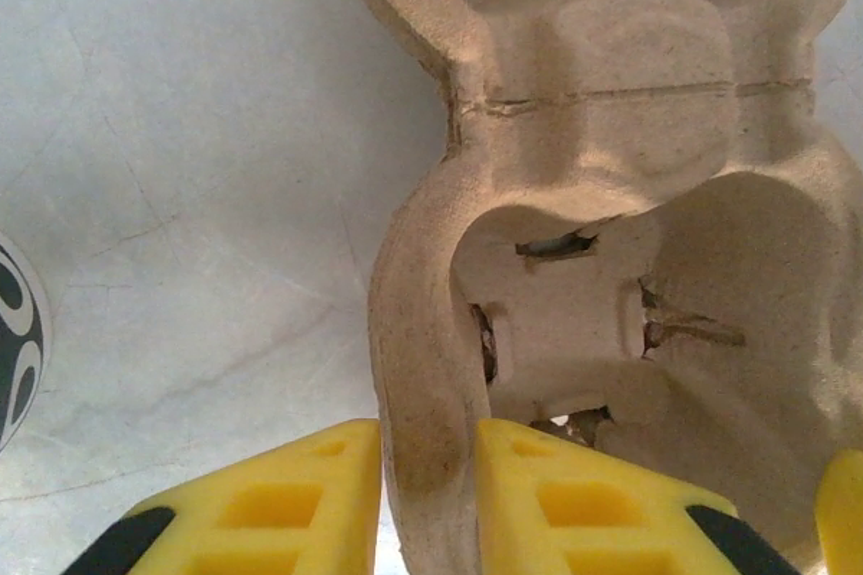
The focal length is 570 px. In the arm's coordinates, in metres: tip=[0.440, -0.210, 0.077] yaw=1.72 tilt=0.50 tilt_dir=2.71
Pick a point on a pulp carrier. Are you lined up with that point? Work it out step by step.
Pulp carrier: pixel (606, 76)
Going straight down, the gripper lands at: (427, 447)
Offset right in the image ~ 0.030 m
Offset up in the image ~ 0.061 m
Image right, in the arm's axes = (cos(yaw), sin(yaw)) = (cos(1.72), sin(1.72)) = (-0.149, 0.989)
Image up, in the arm's axes = (-sin(yaw), cos(yaw)) = (-0.989, -0.149)
Move = offset right * image right + offset up * image up = 0.030 * (-0.149, 0.989) + 0.061 * (-0.989, -0.149) = (-0.065, 0.021) m
Goal = tip + move = (0.440, -0.210) + (-0.065, 0.021) = (0.375, -0.189) m
Length of the move = sqrt((-0.065)**2 + 0.021**2) = 0.068 m
Lined up (within 0.02 m)? 0.068 >= 0.02, so no
